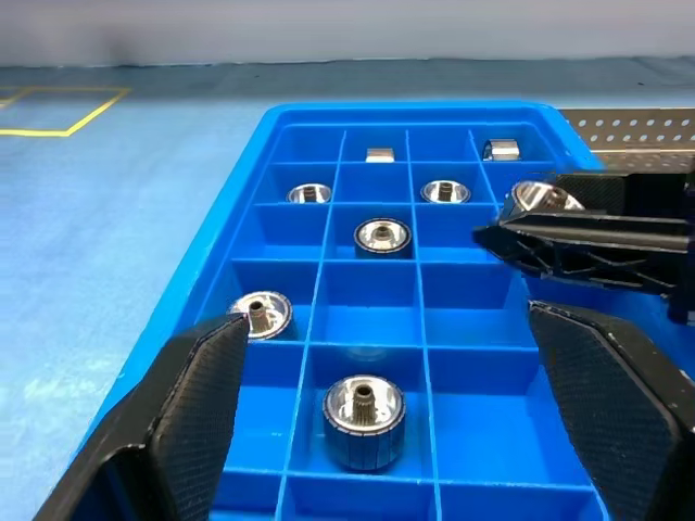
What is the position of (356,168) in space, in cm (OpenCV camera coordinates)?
(0.6, -6.9, 30.7)

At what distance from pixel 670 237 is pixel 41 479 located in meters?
0.26

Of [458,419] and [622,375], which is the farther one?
[458,419]

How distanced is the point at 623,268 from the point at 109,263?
1.025ft

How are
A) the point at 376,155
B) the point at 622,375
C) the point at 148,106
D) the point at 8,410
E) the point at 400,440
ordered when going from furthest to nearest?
1. the point at 148,106
2. the point at 376,155
3. the point at 8,410
4. the point at 400,440
5. the point at 622,375

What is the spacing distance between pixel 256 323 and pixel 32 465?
120 millimetres

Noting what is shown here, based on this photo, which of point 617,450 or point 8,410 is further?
point 8,410

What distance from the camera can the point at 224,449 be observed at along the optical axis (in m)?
0.08

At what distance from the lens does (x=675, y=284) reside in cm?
13.0

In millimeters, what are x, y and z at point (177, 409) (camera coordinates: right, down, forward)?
(-26, 22, 65)

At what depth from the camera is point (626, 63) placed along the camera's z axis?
0.63 meters

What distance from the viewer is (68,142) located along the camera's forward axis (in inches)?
18.33

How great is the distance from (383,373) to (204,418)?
5.04 inches

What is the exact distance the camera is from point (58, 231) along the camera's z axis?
1.110 feet

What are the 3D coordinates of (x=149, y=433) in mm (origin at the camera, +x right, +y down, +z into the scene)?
(-28, 24, 59)

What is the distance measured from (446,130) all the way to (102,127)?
40.2 cm

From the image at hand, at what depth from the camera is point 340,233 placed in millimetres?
278

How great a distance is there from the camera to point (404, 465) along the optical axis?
6.85 inches

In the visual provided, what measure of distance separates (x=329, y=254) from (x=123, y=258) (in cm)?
16.2

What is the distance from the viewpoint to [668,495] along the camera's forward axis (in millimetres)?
61

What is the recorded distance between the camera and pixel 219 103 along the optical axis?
0.54m

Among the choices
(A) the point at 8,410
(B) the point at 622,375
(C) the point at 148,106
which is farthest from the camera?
(C) the point at 148,106

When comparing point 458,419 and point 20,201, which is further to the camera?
point 20,201
